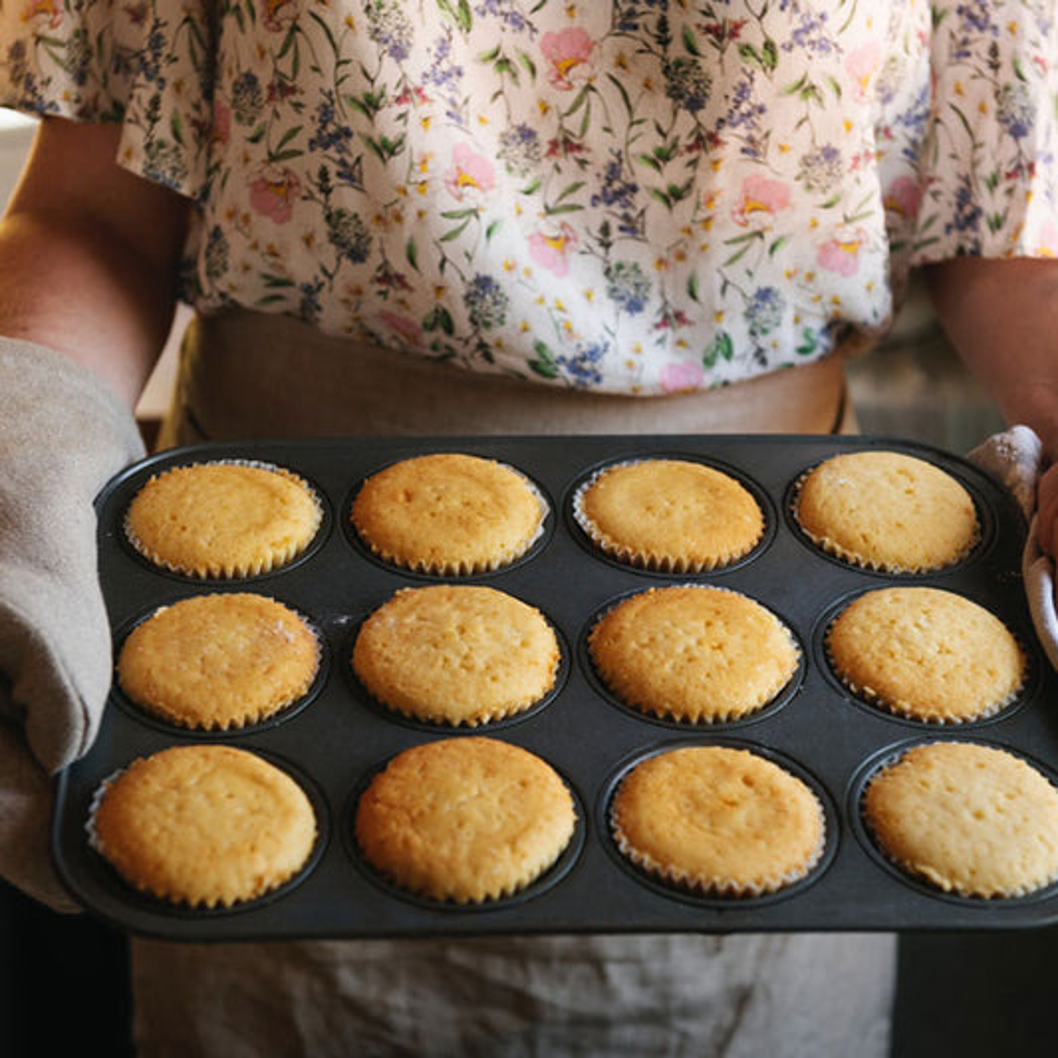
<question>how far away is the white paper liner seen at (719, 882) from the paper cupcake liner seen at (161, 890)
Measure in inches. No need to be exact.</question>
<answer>7 in</answer>
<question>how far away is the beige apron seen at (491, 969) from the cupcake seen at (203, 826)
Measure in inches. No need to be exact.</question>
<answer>9 in</answer>
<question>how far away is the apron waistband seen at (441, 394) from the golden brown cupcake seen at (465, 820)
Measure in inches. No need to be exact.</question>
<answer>9 in</answer>
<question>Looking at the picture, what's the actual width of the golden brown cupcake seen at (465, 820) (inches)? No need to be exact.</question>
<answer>3 in</answer>
